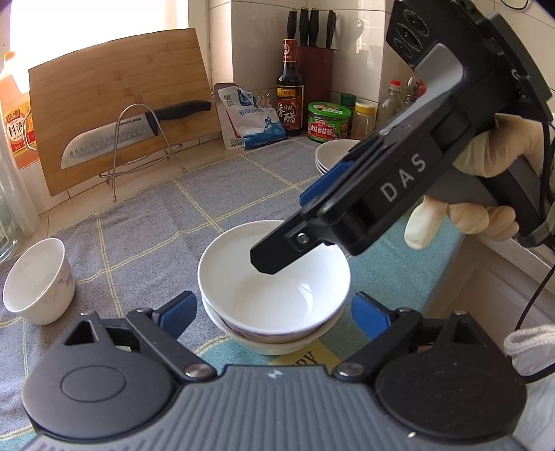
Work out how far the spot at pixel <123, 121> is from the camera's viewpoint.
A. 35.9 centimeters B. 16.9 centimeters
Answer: A.
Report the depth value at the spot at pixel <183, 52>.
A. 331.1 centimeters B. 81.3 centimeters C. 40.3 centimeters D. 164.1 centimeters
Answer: C.
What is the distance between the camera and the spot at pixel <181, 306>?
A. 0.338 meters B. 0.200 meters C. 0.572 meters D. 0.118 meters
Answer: D.
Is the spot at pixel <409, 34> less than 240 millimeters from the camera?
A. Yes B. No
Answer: A.
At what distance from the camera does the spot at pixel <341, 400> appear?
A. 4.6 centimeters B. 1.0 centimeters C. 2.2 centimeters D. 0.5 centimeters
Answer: A.
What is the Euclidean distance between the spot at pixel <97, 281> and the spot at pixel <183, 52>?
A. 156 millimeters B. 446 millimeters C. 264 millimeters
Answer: B.
